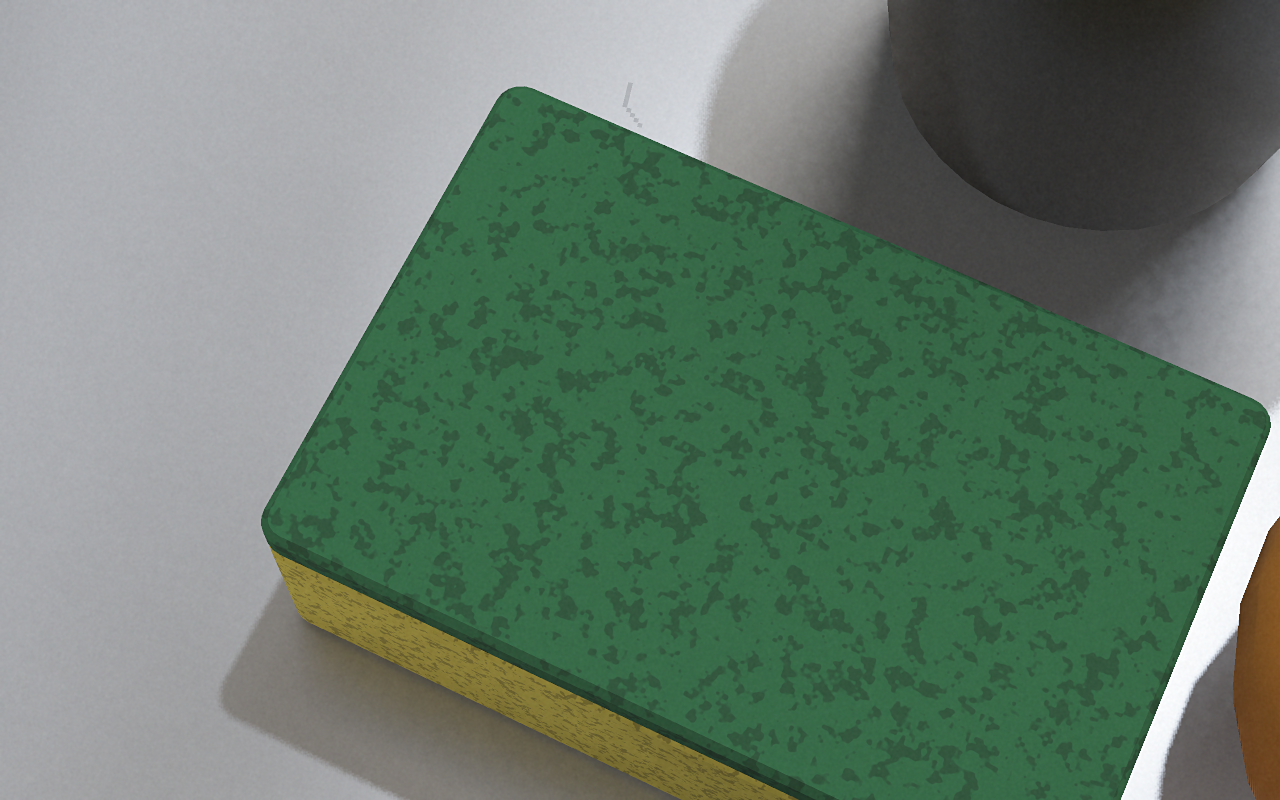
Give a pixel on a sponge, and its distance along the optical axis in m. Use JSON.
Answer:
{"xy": [755, 489], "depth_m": 0.296}

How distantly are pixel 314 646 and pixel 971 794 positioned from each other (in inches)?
3.82

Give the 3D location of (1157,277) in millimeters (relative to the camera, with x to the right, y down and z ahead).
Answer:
(77, -18, 349)

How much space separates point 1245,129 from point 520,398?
0.336 ft

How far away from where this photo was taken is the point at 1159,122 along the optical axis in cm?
30.6

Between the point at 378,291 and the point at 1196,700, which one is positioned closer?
the point at 1196,700

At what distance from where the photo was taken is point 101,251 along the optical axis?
1.145 ft

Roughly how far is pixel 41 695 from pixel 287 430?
0.165ft

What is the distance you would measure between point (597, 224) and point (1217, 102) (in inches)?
3.19

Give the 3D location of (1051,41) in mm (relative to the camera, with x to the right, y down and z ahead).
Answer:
(51, -44, 292)

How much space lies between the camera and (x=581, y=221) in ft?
1.016

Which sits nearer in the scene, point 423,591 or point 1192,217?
point 423,591

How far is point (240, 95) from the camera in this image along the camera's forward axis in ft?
1.177

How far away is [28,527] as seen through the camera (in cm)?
33.3

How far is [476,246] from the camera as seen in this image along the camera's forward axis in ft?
1.011

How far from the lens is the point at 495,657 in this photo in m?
0.296

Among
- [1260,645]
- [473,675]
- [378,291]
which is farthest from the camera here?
[378,291]

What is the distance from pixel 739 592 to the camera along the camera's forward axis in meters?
0.291
